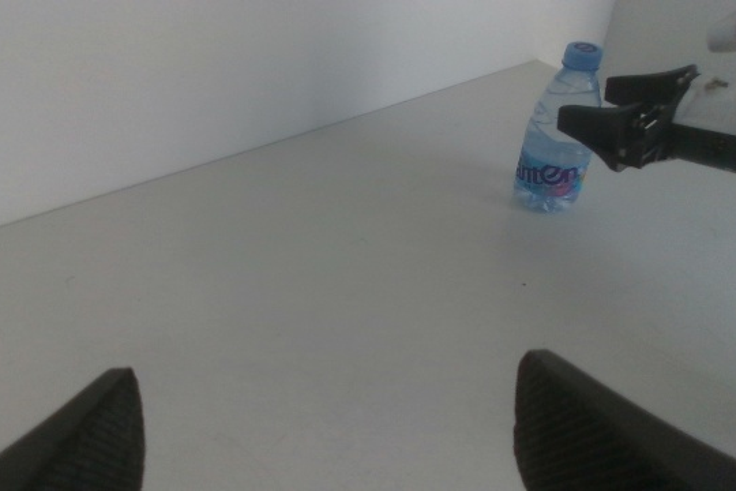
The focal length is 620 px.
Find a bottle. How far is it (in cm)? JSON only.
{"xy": [556, 137], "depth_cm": 57.7}
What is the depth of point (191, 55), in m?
0.634
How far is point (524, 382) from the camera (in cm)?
11.3
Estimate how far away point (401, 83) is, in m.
0.809
